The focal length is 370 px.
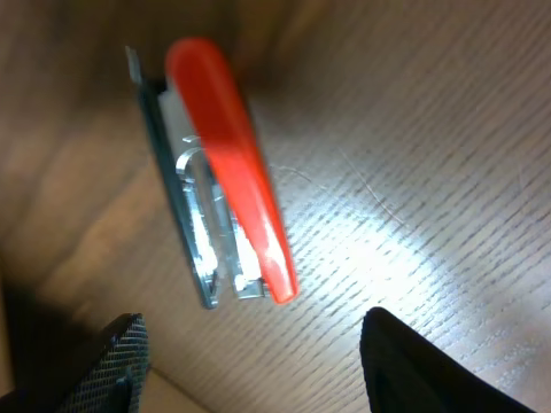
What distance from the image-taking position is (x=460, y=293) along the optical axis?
17.2cm

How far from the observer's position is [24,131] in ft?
0.465

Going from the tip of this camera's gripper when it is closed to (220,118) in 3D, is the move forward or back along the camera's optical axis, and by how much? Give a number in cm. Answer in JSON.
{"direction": "forward", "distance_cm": 2.4}

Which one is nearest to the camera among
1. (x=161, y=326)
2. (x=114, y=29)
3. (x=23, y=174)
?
(x=114, y=29)

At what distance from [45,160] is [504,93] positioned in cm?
17.8

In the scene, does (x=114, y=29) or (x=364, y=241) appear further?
(x=364, y=241)

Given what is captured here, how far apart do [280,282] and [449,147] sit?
8.3 centimetres

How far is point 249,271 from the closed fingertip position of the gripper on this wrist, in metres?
0.054

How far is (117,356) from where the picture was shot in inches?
2.94

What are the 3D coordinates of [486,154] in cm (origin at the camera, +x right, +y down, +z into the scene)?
(8.1, -2.0, 14.7)

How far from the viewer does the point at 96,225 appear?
0.518ft

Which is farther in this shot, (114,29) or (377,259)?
(377,259)

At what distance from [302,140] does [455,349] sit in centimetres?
12.9

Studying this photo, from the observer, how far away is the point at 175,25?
12.8cm

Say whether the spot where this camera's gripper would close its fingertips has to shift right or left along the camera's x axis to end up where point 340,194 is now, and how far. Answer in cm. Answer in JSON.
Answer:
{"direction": "right", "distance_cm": 3.2}

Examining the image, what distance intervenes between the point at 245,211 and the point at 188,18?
0.070m

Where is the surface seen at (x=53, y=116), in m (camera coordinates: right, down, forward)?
(-0.087, -0.035, 0.140)

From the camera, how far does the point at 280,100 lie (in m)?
0.138

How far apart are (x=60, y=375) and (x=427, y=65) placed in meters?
0.141

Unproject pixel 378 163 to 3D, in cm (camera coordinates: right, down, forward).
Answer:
(4.0, -1.7, 14.8)

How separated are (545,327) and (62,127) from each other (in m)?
0.230

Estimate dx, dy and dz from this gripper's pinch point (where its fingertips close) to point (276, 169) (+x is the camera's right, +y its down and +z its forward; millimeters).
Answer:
(6, -49, 54)

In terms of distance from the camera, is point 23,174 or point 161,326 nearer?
point 23,174

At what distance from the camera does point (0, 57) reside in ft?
0.430

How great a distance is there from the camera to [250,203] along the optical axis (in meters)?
0.130

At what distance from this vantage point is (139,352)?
8.8 cm

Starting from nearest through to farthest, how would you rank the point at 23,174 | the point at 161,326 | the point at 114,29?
the point at 114,29 → the point at 23,174 → the point at 161,326
